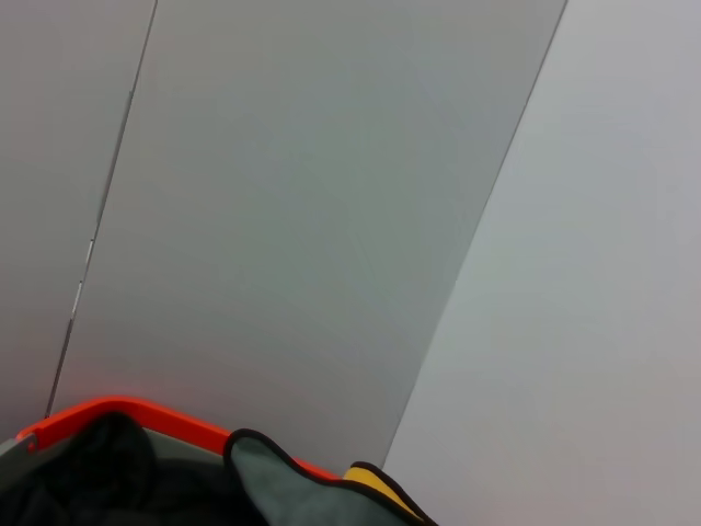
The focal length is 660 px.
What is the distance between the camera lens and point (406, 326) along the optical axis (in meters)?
0.789

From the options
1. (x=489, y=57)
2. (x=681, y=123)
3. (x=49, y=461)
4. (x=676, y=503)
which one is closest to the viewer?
(x=676, y=503)

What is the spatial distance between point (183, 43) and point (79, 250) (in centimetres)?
22.2

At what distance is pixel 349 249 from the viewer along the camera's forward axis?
2.418 feet

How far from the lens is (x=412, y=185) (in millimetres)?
737

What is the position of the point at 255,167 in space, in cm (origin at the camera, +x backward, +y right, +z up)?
(-67.8, -10.5, 10.0)

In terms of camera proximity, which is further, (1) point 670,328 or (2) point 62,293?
(2) point 62,293

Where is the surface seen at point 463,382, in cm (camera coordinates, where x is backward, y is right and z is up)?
(-71.8, 11.4, -12.8)

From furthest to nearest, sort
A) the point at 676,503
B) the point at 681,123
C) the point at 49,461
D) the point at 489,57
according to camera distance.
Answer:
the point at 489,57
the point at 49,461
the point at 681,123
the point at 676,503

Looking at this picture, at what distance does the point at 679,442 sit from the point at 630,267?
14.4 cm

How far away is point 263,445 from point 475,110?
42.7 centimetres

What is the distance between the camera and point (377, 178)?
2.371ft

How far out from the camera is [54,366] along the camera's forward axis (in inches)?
26.50

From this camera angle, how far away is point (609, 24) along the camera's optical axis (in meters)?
0.658

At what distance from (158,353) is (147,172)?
7.55 inches

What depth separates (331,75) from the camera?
0.677 metres

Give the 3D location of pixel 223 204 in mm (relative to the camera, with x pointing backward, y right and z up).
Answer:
(-679, -137, 62)

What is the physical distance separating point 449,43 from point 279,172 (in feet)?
0.749

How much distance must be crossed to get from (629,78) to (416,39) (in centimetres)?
21.7

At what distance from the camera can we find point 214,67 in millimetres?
639

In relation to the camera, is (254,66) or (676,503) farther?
(254,66)

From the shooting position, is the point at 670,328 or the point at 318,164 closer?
the point at 670,328

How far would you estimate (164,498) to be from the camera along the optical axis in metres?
0.666
